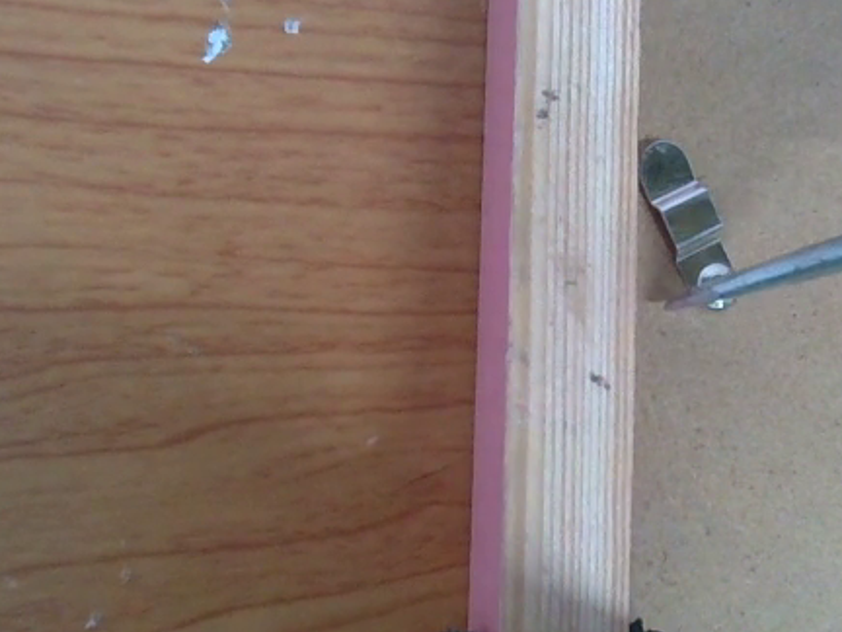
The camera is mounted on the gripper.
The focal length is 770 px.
Question: Is the horizontal gap from the grey metal clip to the left edge bigger than half the image width?
Answer: Yes.

Question: Would cropping away the right half of the photo leave the grey metal clip in it?
Answer: No.

